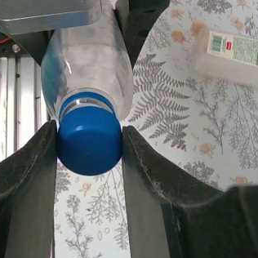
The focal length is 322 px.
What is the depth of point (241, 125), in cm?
46.8
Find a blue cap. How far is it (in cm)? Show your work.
Location: (90, 141)
Edges: (89, 106), (89, 175)
Apparent size = 175 - 106 = 69 px
True size ≈ 3.0 cm
Distance from the camera = focal length * true size / apparent size = 322 * 3.0 / 69 = 14.0 cm
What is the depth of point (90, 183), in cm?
43.8
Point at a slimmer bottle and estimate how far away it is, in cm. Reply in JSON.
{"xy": [256, 59], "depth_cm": 44.1}
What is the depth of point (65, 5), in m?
0.12
